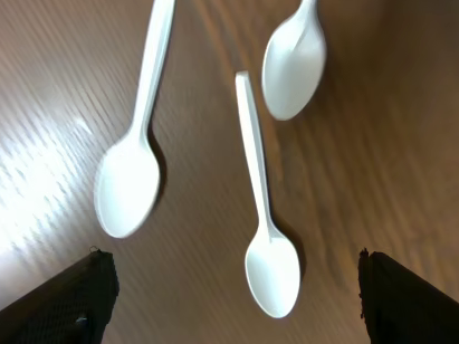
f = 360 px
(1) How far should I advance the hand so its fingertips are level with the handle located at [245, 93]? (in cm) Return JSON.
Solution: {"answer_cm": 15.3}
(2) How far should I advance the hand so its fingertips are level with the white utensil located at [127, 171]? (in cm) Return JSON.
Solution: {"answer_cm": 12.7}
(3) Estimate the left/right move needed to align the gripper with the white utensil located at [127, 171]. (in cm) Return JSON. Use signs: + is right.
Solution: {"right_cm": -6.6}
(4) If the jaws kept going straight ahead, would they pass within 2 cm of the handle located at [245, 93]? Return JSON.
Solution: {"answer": true}
